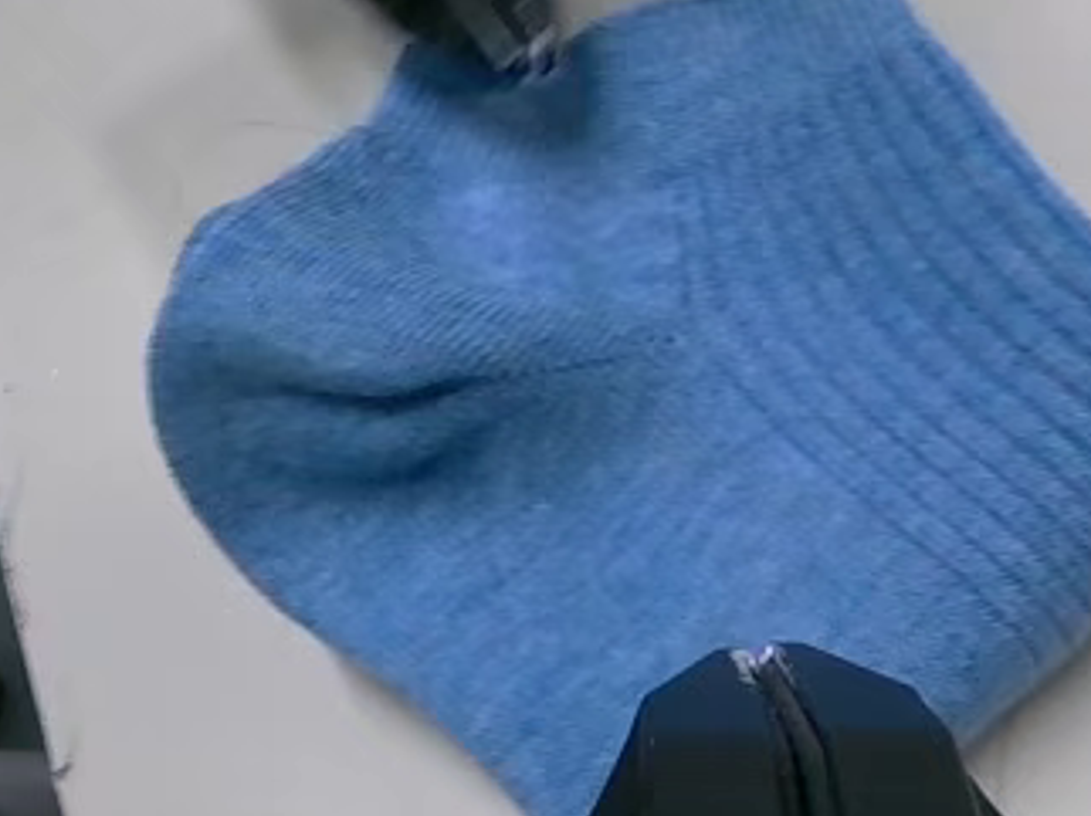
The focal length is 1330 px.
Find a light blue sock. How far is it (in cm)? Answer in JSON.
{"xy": [628, 363], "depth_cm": 15.1}
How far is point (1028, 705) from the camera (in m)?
0.133
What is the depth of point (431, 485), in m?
0.149
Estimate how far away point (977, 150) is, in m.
0.146
